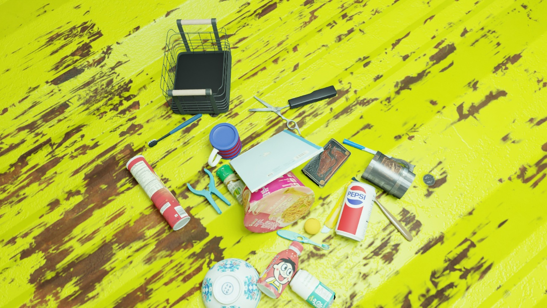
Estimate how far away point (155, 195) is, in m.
0.975
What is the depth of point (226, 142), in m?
0.983
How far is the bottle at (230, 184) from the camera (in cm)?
100.3
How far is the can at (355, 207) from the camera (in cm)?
94.4
